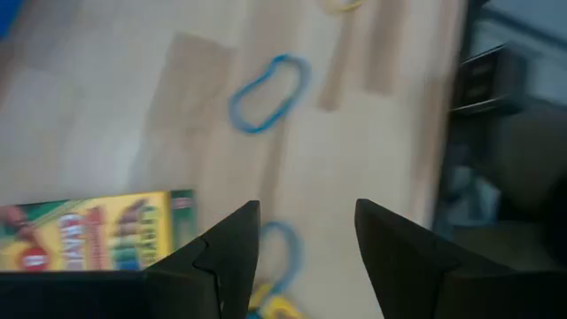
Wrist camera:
The left-right offset of the yellow pack @ x=115, y=233 with respect to the end effector is 12.0 cm left.
Going by the hand-eye camera, the hand must shift toward the yellow pack @ x=115, y=233 down.
